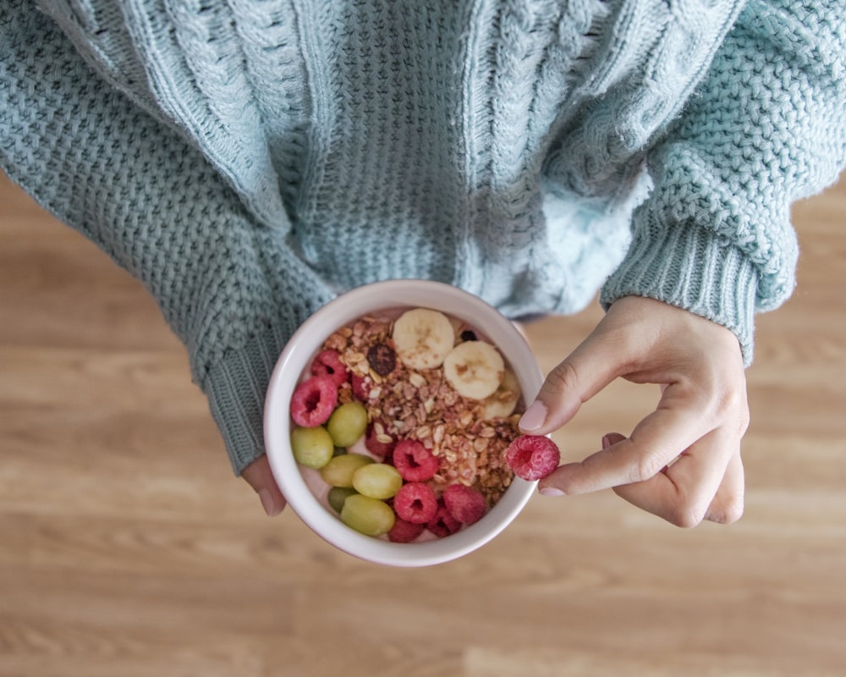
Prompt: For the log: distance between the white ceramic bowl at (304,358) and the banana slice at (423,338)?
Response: 2.3 inches

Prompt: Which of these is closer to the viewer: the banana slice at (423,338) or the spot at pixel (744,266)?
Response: the spot at pixel (744,266)

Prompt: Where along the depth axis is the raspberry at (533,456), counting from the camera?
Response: 18.6 inches

